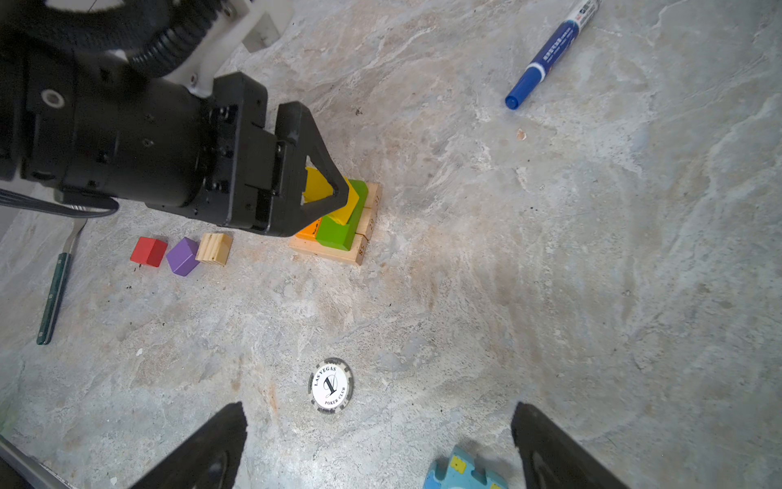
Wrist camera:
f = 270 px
To get the green block at column 335, row 235 over to the blue marker pen at column 568, row 29, would it have to go right or left in the image?
Right.
Please say which is farther from the gripper's fingertips: the poker chip at column 330, row 384 or the red cube at column 150, row 248.
The red cube.
When the purple cube at column 180, row 257 is moved to the poker chip at column 330, row 384, does it go right or left in the photo?
Right.
Assess: does a 100 millimeters forward motion of the gripper take the fingertips past the blue marker pen at column 568, row 29?
No.
